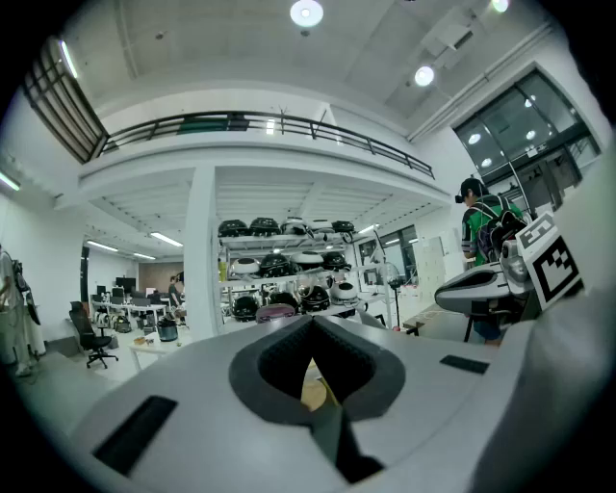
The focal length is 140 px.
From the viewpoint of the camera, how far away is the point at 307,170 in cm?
162.2

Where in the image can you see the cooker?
(167, 330)

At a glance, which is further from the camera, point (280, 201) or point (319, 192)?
point (280, 201)

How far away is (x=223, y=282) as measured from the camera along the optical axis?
1190mm

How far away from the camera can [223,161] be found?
130.1 centimetres

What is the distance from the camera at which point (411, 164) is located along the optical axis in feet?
9.65

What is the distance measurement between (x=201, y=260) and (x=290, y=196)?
192.4 cm

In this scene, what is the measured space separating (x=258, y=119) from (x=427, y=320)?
4553mm

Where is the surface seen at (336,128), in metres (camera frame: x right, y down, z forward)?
(0.482, -2.107, 2.213)

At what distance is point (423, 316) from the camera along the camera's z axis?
2396 mm

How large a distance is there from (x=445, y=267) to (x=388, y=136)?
149.75 inches

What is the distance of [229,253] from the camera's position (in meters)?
1.77

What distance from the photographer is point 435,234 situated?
3387mm

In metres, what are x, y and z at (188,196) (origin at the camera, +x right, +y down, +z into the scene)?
(-1.931, -0.755, 1.857)

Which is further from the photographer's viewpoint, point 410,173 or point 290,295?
point 410,173

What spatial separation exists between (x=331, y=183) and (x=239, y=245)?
1.46 meters

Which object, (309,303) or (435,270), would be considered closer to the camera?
(309,303)

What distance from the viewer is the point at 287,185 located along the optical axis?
225.9 centimetres
